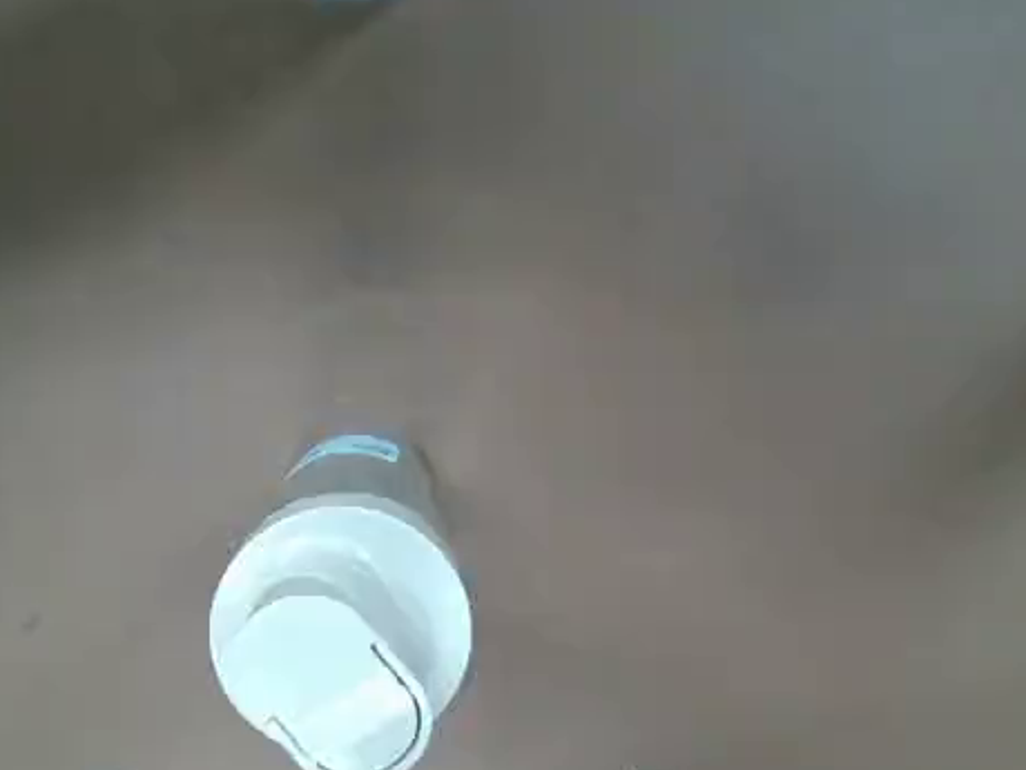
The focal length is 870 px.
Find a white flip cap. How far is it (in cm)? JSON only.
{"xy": [344, 650], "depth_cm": 16.5}
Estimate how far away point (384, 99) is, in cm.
39.2
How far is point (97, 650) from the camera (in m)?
0.422
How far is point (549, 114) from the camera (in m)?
0.398
